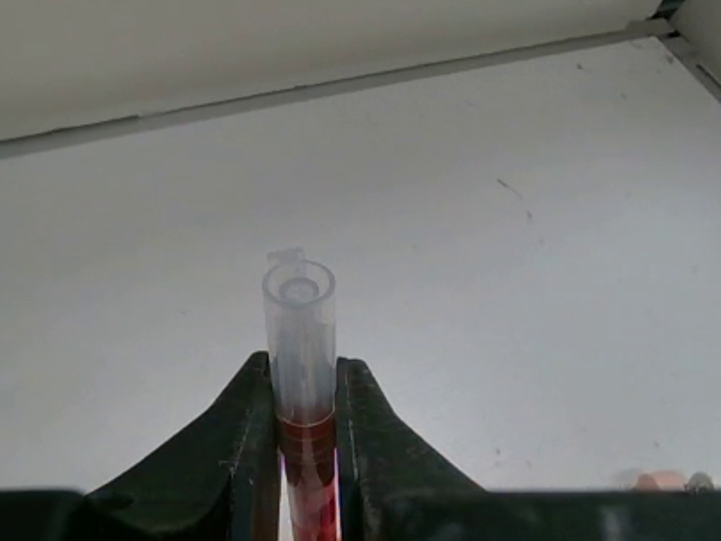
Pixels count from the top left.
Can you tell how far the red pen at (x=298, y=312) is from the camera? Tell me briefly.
10.2 centimetres or so.
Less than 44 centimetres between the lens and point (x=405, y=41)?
No.
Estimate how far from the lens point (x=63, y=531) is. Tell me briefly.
Its depth is about 3.7 centimetres.
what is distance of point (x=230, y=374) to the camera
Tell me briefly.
The camera is 37.9 centimetres from point (x=230, y=374).
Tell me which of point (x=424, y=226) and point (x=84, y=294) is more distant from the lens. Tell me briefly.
Point (x=424, y=226).
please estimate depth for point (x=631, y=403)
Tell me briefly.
I'd estimate 42.5 centimetres.
